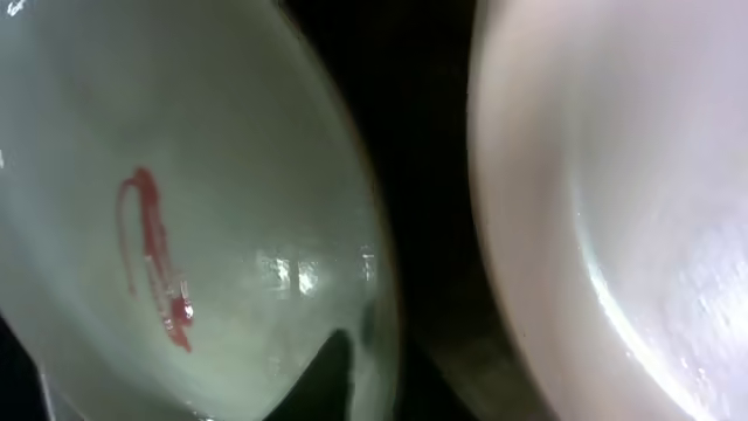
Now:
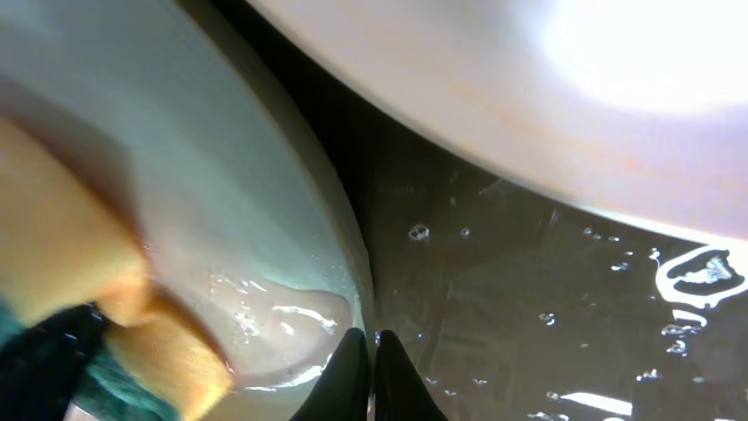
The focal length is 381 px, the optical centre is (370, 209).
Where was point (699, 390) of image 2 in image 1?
out of view
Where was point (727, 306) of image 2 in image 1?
out of view
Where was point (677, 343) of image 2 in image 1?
out of view
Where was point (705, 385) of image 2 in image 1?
out of view
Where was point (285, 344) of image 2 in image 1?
out of view
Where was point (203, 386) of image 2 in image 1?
out of view
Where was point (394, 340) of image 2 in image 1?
on the gripper
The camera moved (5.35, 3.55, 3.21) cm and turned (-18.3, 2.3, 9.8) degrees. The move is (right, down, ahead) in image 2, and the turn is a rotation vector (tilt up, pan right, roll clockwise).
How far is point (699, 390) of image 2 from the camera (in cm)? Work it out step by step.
Same point in image 1: out of view, so can't triangulate
Depth: about 8.4 cm
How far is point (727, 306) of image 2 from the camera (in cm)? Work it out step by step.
Same point in image 1: out of view, so can't triangulate
Depth: about 7.2 cm
